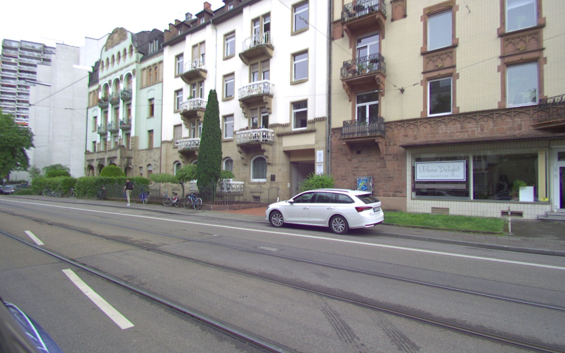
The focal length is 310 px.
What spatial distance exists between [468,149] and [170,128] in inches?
1045

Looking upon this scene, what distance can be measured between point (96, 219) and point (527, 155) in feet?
69.5

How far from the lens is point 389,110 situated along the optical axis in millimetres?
17931

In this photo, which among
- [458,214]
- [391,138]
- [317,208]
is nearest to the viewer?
[317,208]

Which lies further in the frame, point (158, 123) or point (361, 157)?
point (158, 123)

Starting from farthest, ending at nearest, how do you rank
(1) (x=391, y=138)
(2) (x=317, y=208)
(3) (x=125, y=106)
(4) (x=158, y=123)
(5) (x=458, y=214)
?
(3) (x=125, y=106) → (4) (x=158, y=123) → (1) (x=391, y=138) → (5) (x=458, y=214) → (2) (x=317, y=208)

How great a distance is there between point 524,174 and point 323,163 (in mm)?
11803

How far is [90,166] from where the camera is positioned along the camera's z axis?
40.1 meters

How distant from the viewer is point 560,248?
8.43 m

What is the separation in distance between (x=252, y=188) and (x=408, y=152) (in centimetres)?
1159

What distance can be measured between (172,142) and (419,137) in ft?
77.6

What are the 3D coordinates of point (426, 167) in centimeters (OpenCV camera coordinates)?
(767, -47, 1658)

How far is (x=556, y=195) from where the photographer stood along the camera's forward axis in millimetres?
13913

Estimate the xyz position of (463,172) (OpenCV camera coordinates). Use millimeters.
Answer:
(9008, -190, 15540)

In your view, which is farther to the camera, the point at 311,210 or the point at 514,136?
the point at 514,136

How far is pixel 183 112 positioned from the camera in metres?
28.0

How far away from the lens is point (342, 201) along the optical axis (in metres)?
10.4

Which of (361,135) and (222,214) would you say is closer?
(222,214)

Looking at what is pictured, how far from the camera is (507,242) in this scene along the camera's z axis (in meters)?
9.16

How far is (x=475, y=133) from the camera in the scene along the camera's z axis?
50.2 feet

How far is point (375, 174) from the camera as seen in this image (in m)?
18.3

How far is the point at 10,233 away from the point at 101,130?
36390mm

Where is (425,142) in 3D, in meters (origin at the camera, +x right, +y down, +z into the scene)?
(7.27, -1.67, 15.82)
